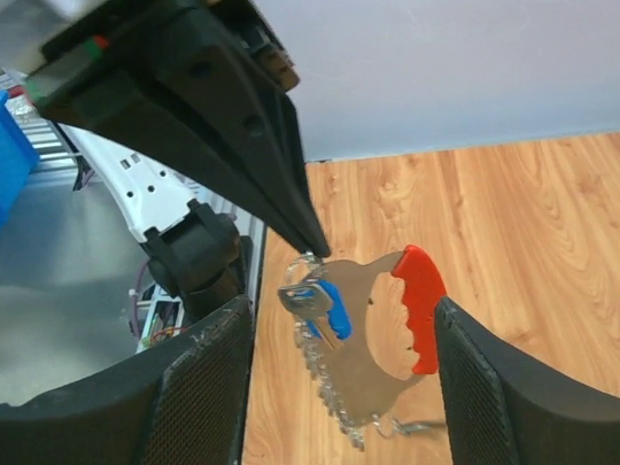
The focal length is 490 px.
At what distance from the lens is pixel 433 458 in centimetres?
43.3

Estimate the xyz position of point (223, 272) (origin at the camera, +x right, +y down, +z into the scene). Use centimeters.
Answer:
(-8.6, 4.1, 51.4)

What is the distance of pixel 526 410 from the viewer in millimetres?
63

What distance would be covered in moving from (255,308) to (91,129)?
448 mm

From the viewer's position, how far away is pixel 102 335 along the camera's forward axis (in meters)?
0.595

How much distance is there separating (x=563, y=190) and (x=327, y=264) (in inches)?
20.35

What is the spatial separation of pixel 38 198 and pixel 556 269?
0.746 m

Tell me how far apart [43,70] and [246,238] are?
506 mm

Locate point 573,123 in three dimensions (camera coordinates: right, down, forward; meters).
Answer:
(0.417, -0.173, 0.743)

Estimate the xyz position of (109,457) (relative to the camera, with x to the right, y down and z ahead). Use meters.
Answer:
(-0.025, 0.029, 0.065)

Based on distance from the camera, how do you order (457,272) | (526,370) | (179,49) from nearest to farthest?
(526,370)
(179,49)
(457,272)

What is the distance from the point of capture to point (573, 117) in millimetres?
736

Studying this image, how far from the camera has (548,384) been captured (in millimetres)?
77

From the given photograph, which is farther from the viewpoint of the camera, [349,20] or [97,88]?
[349,20]

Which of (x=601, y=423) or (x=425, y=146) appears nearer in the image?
(x=601, y=423)

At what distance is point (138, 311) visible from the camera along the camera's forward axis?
0.609m

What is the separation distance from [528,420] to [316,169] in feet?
2.252

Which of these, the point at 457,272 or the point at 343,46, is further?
the point at 343,46

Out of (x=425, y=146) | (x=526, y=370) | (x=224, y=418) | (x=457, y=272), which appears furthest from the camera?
(x=425, y=146)

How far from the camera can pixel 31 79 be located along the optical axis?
0.157 meters

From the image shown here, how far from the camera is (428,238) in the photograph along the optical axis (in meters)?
0.608

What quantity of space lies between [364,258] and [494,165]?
24.2 cm

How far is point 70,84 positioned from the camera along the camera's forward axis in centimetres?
15.6
